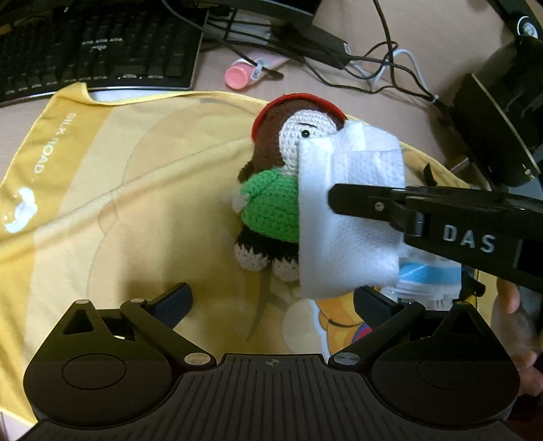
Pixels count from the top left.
Q1. Depth to point (240, 331), please. (in mm)
A1. 150 millimetres.

Q2. Point (219, 424) and point (227, 309): how much farther off is the second one? (in mm)
A2. 115 millimetres.

Q3. Using depth, how far is point (243, 314) from point (436, 168)? (in mm)
A3. 325 millimetres.

